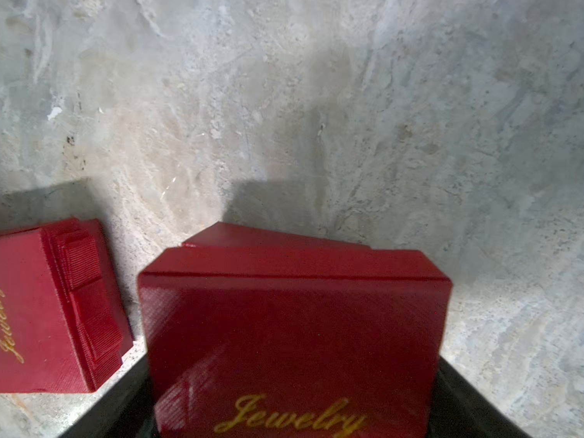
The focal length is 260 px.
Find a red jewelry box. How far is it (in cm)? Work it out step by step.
Position in the image: (28, 287)
Edges: (10, 230), (55, 392)
Size in the image = √((55 - 10)² + (392 - 230)²) = 168 px
Actual size ≈ 8.2 cm
Distance from the camera = focal length × actual size / size in the image = 260 × 8.2 / 168 = 12.7 cm
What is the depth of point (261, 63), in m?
0.12
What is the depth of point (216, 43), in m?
0.13
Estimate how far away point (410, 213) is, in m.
0.12
